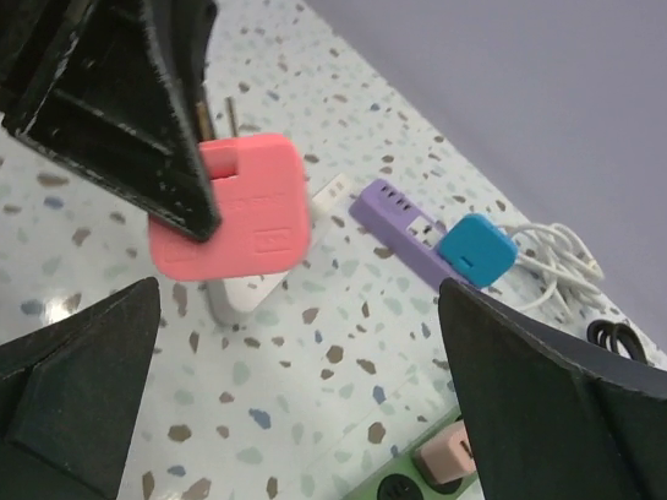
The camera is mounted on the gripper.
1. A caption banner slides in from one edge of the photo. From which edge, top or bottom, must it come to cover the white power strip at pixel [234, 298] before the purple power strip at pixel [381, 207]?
bottom
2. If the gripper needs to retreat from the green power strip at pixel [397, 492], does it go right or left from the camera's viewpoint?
left
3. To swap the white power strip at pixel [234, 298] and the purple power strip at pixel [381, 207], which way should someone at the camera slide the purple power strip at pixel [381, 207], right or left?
left
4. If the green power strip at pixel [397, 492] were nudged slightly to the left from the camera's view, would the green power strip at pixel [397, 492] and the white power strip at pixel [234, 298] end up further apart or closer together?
closer together
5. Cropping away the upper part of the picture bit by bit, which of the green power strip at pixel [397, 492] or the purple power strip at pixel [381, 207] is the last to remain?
the green power strip
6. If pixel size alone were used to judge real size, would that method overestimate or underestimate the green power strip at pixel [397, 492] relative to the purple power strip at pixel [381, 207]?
overestimate
